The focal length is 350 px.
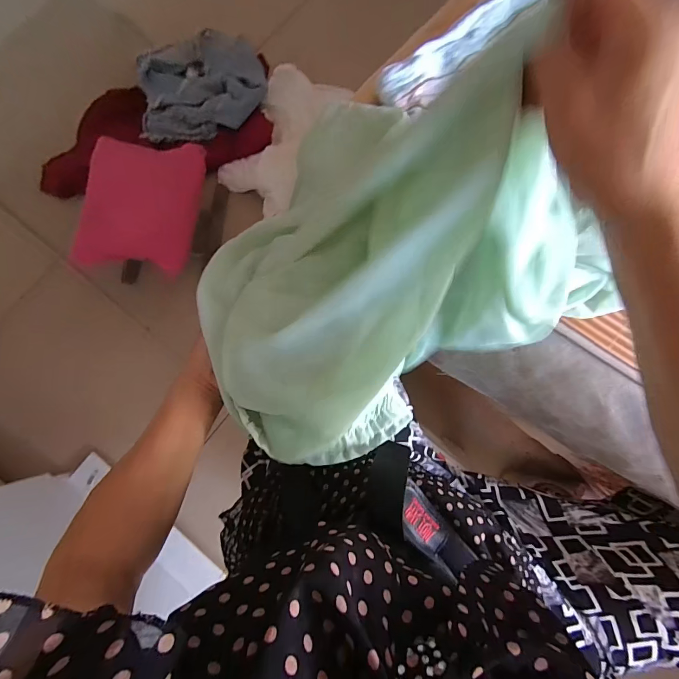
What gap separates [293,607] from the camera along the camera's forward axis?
0.475 feet

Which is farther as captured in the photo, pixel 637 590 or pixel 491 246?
pixel 637 590

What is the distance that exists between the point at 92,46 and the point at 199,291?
1.19 metres

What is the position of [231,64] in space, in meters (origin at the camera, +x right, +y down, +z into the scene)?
(-0.278, -0.711, 0.906)

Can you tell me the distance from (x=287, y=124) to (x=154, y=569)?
1.04 meters

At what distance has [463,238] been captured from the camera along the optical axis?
9.50 inches

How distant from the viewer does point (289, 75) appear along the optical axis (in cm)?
93.4

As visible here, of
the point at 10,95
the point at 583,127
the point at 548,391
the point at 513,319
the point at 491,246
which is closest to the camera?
the point at 583,127

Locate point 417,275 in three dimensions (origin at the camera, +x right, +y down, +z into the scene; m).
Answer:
(0.058, -0.048, 0.260)

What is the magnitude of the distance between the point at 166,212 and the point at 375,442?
26.77 inches

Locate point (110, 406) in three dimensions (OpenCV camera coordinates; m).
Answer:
(-0.631, 0.183, 0.965)

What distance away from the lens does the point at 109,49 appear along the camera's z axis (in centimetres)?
102.9

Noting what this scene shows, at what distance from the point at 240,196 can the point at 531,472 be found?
0.97 metres

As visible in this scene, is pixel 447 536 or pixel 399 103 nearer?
pixel 447 536

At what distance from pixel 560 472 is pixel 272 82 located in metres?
1.19

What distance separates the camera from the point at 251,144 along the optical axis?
0.90 meters

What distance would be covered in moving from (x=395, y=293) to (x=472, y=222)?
0.235 feet

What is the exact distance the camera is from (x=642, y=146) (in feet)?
0.51

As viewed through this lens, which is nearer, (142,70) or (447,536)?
(447,536)

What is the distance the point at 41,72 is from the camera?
0.91 metres

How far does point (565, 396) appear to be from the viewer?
0.38 m

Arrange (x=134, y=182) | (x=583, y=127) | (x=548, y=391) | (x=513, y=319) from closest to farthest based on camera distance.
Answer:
(x=583, y=127), (x=513, y=319), (x=548, y=391), (x=134, y=182)

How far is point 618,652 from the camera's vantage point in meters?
0.35
